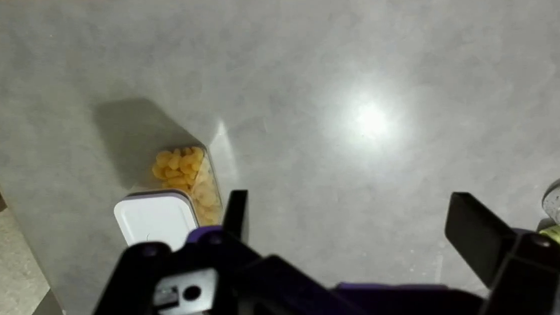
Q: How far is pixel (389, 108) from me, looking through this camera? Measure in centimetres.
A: 57.3 centimeters
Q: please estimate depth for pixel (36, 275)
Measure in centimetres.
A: 202.3 centimeters
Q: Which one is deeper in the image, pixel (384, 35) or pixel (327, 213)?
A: pixel (327, 213)
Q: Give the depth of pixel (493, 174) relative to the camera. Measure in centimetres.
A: 62.9 centimeters
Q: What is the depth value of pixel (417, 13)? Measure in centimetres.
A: 50.3 centimeters
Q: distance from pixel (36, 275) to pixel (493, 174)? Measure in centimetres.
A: 228.4 centimeters
